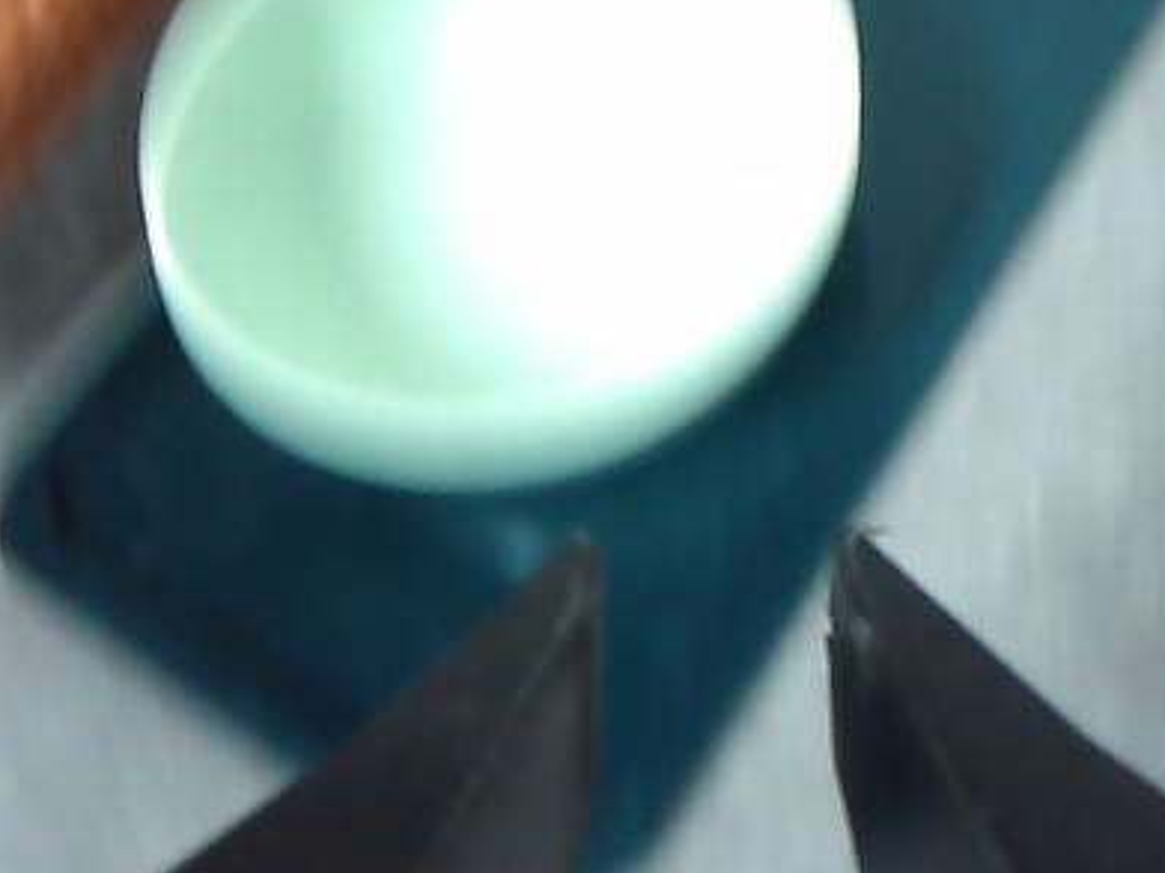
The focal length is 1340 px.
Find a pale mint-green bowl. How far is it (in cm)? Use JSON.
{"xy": [502, 96], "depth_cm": 28.7}
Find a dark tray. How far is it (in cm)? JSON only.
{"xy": [299, 588], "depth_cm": 27.5}
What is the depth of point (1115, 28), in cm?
29.8
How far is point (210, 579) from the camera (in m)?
0.279
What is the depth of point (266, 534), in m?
0.281
